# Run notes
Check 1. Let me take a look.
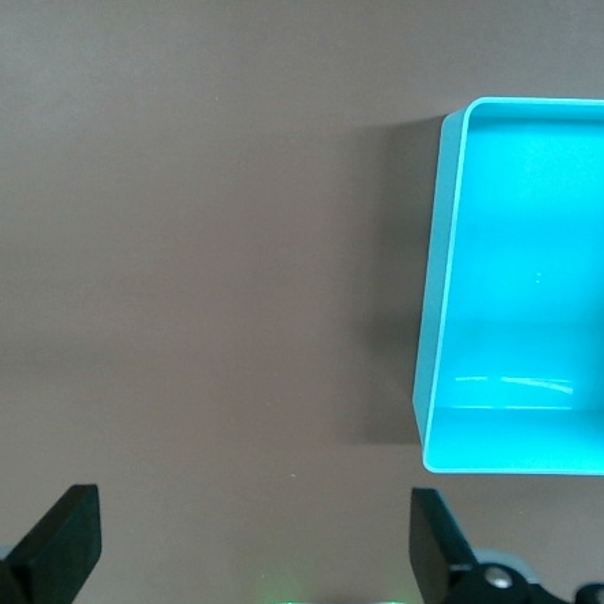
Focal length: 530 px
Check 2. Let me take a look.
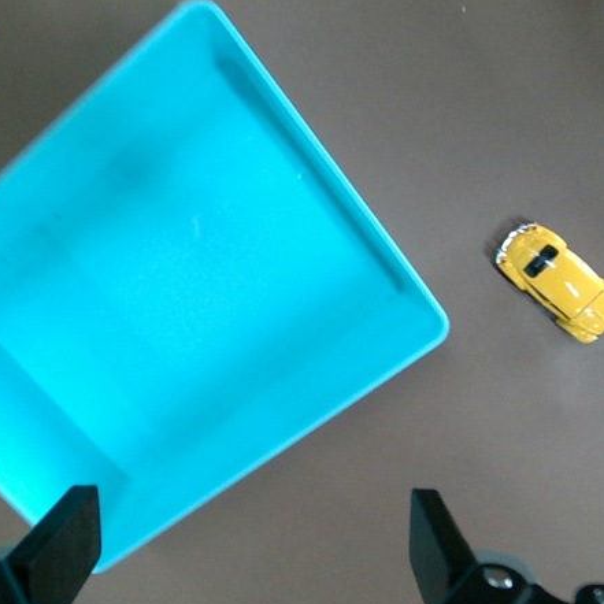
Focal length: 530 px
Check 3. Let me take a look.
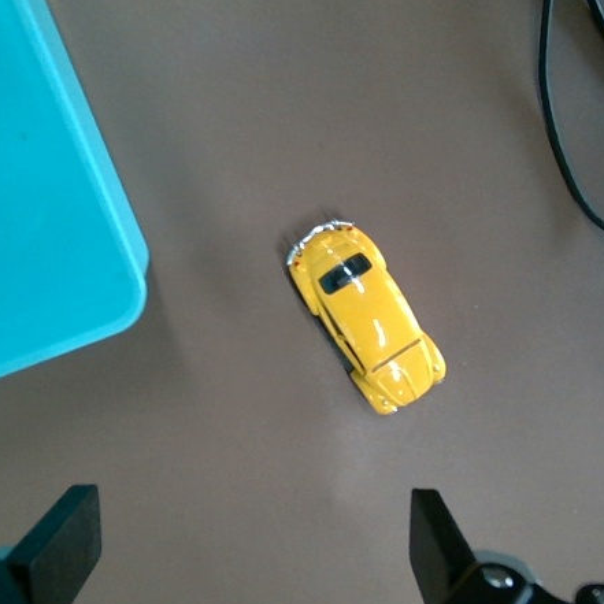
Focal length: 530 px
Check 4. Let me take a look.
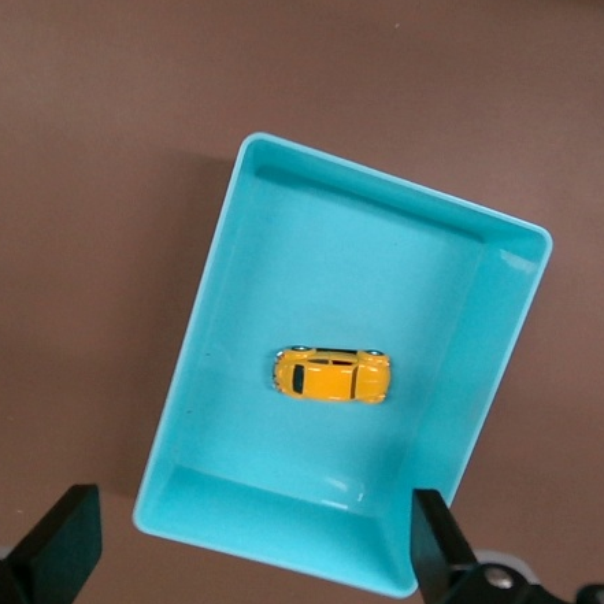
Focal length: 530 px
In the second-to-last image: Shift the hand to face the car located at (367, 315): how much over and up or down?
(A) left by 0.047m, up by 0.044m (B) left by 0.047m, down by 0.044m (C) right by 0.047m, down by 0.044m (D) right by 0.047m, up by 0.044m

(D)

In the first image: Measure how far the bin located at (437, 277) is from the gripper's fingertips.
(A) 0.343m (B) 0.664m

(A)

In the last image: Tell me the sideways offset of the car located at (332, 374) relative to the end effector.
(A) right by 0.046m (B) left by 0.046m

(A)

